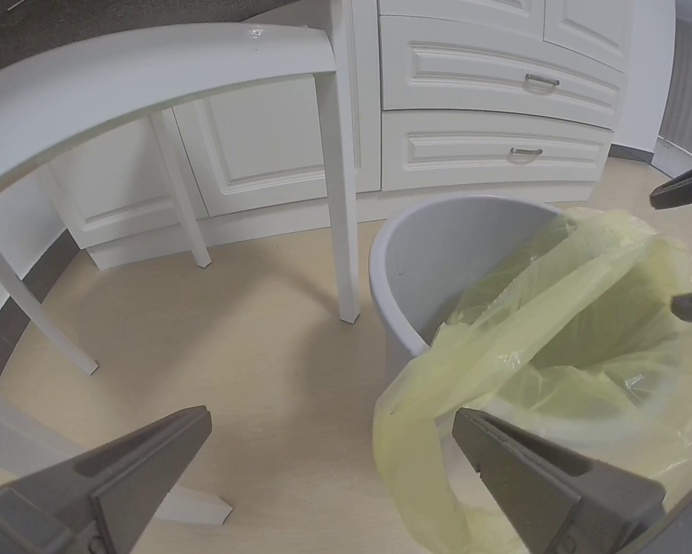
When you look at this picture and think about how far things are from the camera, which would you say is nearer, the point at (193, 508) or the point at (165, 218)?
the point at (193, 508)
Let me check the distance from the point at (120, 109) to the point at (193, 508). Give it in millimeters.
~296 mm
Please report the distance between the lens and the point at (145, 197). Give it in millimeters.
~490 mm
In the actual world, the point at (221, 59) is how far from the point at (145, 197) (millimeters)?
~541 mm
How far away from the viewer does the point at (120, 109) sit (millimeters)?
~75 mm
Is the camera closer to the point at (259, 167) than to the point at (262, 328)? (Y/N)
N
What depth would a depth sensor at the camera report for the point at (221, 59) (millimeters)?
~109 mm
